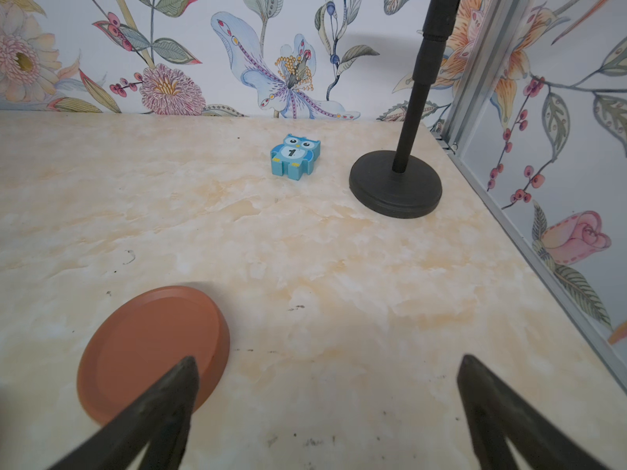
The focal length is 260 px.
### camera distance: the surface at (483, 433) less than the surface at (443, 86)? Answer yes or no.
Yes

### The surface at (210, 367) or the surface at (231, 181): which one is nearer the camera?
The surface at (210, 367) is closest.

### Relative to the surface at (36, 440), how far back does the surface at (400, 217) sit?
12.8 cm behind.

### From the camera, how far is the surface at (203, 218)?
That's 27.7 cm.

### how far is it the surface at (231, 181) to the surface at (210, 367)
Looks like 20.6 cm.

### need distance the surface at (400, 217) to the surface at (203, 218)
About 21.0 cm, straight-line.

